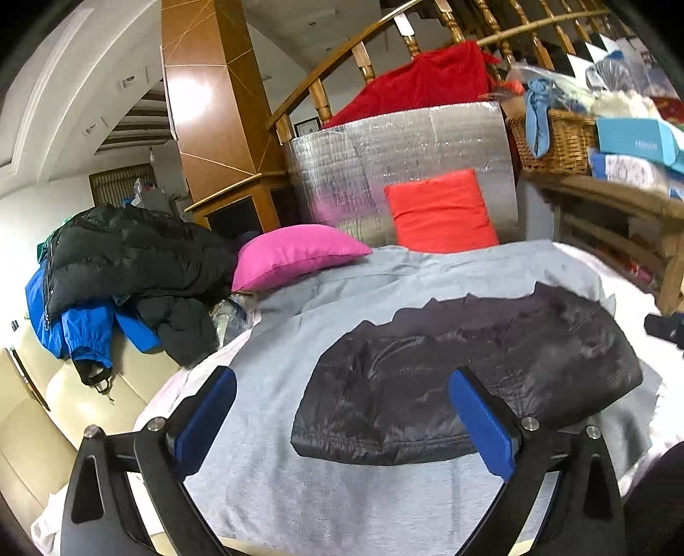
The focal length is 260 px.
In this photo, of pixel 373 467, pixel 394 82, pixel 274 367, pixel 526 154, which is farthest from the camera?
pixel 394 82

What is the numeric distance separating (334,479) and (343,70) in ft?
16.059

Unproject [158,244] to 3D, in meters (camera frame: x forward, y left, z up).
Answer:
(0.593, 0.507, 0.138)

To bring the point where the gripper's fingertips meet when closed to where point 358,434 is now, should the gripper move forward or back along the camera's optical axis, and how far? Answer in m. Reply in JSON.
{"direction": "forward", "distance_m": 0.152}

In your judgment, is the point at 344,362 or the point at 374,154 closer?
the point at 344,362

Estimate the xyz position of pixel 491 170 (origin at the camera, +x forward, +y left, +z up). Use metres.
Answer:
(0.924, -0.660, 0.544)

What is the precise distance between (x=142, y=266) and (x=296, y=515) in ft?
2.059

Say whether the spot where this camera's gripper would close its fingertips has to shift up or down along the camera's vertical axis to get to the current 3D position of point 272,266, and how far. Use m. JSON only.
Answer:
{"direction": "up", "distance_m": 0.109}

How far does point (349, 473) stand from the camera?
11.00 inches

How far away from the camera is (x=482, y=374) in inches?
11.21

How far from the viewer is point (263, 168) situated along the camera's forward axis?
3.319 feet

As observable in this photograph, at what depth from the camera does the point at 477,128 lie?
0.845 metres

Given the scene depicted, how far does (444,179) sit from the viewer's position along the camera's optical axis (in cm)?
97.7

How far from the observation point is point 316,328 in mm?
640

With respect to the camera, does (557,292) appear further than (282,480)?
Yes

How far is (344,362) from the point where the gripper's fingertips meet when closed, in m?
0.274

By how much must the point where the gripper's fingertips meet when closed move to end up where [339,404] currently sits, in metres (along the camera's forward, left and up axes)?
(0.194, 0.002, -0.110)

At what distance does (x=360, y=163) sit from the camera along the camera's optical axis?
1.054 m

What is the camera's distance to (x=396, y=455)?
0.257m

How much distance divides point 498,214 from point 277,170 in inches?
40.77

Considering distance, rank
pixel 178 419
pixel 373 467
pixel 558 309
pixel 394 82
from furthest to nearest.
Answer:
1. pixel 394 82
2. pixel 558 309
3. pixel 373 467
4. pixel 178 419

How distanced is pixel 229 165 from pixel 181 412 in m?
1.141

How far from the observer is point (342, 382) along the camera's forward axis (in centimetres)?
35.6

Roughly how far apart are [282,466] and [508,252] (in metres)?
0.850

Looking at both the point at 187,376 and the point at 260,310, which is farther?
the point at 260,310

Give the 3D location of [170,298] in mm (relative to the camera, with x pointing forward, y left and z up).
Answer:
(580, 445, -11)

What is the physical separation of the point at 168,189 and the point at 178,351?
5.074 metres
